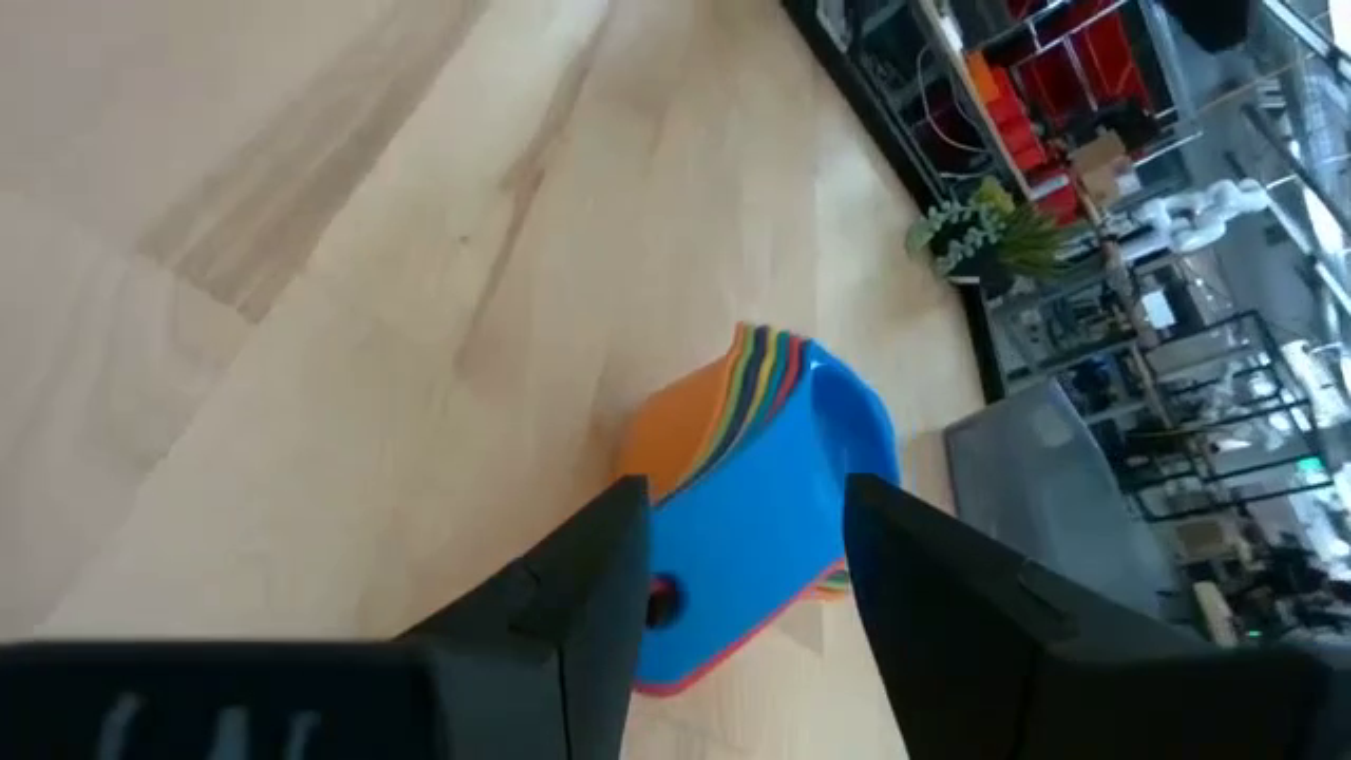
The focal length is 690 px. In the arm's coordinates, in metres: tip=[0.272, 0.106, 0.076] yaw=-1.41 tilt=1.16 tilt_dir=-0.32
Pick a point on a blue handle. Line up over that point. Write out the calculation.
Blue handle: at (697, 632)
Spot straight below the gripper: (446, 608)
Offset right in the picture ≈ 0.019 m
Offset up in the picture ≈ -0.012 m
Picture right, in the arm's axes = (cos(yaw), sin(yaw)) = (cos(-1.41), sin(-1.41)) = (0.160, -0.987)
Picture up, in the arm's axes = (-sin(yaw), cos(yaw)) = (0.987, 0.160)
Move = offset right × picture right + offset up × picture up = 0.019 × (0.160, -0.987) + (-0.012) × (0.987, 0.160) = (-0.009, -0.021) m
Target = tip + move = (0.272, 0.106) + (-0.009, -0.021) = (0.263, 0.085) m
Distance to move = √((-0.009)² + (-0.021)²) = 0.023 m
Lined up before moving (within 0.02 m)? 0.023 ≥ 0.02, so no
